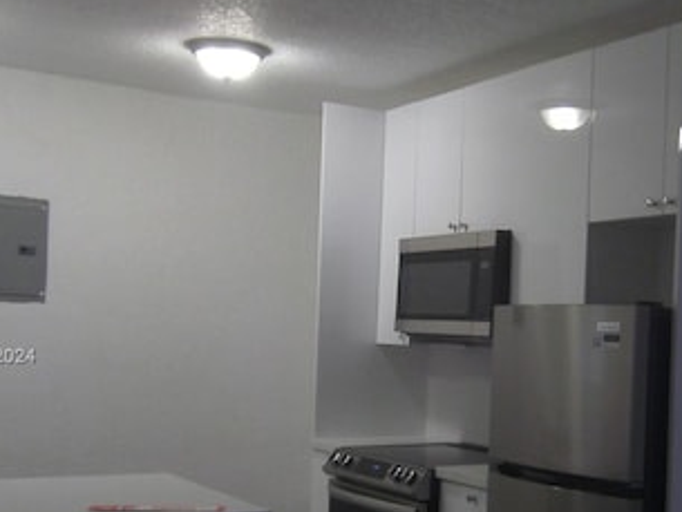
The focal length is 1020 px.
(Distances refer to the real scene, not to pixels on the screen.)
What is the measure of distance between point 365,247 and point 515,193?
1.08 metres

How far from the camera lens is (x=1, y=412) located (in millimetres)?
4664

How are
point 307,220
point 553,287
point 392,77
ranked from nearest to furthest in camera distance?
1. point 553,287
2. point 392,77
3. point 307,220

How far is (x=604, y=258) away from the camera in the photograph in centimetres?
343

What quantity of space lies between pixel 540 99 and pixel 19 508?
2199 mm

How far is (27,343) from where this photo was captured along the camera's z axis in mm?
4745

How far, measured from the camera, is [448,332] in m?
4.07

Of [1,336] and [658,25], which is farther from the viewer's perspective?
[1,336]

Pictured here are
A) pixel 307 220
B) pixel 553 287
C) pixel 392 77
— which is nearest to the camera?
pixel 553 287

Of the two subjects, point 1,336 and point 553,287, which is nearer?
point 553,287

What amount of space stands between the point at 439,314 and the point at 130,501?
170cm

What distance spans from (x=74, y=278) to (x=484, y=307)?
2036 mm

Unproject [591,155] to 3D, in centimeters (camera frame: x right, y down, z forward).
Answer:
(84, -34, 341)

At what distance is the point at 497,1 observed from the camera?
135 inches

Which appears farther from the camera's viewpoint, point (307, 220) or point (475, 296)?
point (307, 220)

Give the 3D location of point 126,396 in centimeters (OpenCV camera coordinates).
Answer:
(-100, 67, 493)

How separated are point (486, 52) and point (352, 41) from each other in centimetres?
53

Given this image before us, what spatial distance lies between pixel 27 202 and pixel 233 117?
1.09 metres

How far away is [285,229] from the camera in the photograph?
5371mm

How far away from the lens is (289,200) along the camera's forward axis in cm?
540

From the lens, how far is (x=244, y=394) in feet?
17.1

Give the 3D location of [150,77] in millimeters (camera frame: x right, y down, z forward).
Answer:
(-838, -792, 4830)

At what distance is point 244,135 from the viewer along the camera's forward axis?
5.30 m
